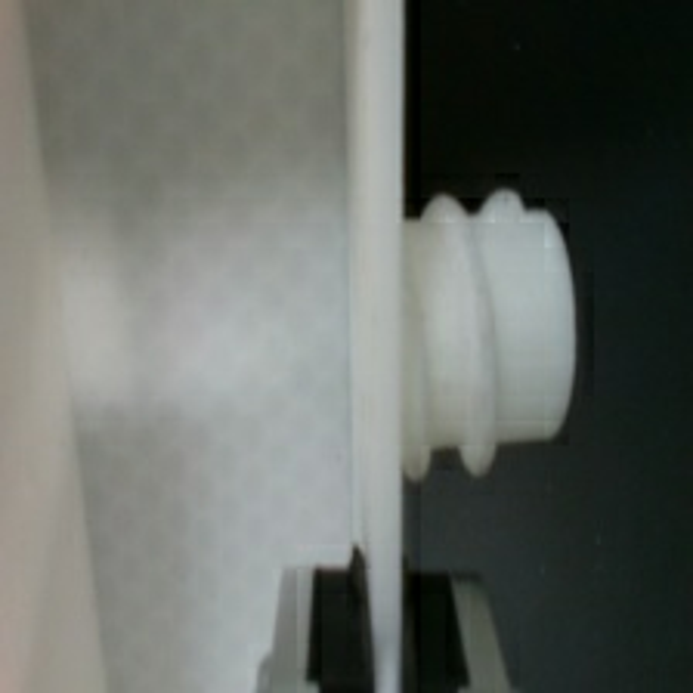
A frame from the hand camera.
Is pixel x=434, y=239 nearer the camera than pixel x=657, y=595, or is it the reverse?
pixel x=434, y=239

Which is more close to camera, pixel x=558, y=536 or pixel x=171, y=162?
pixel x=171, y=162

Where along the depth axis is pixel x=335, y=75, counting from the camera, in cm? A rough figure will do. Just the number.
9

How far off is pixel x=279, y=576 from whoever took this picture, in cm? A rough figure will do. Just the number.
11

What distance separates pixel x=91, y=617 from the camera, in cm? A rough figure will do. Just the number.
11

